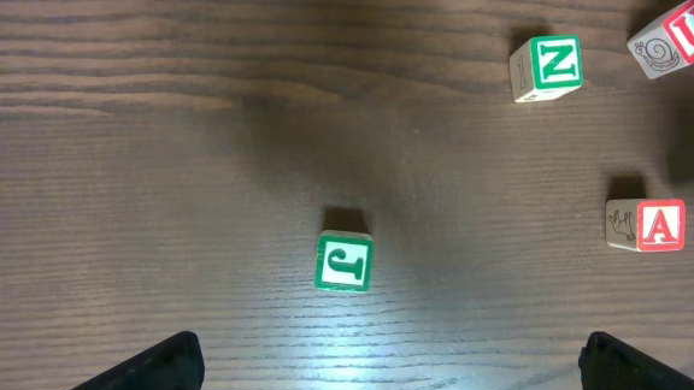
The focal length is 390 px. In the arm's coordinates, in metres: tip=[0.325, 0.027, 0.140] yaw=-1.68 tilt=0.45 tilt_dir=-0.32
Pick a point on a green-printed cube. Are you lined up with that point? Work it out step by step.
Green-printed cube: at (343, 259)
Going straight down, the gripper lands at: (365, 275)
Offset right in the image ≈ -0.012 m
Offset up in the image ≈ 0.008 m
Image right, in the arm's axes = (cos(yaw), sin(yaw)) = (cos(-1.68), sin(-1.68)) = (-0.109, -0.994)
Image up, in the arm's axes = (-sin(yaw), cos(yaw)) = (0.994, -0.109)
Move = offset right * image right + offset up * image up = -0.012 * (-0.109, -0.994) + 0.008 * (0.994, -0.109) = (0.009, 0.011) m
Target = tip + move = (0.325, 0.027) + (0.009, 0.011) = (0.334, 0.038) m
Distance to move = sqrt(0.009^2 + 0.011^2) = 0.014 m
Lined up (within 0.02 m)? 0.014 < 0.02, so yes
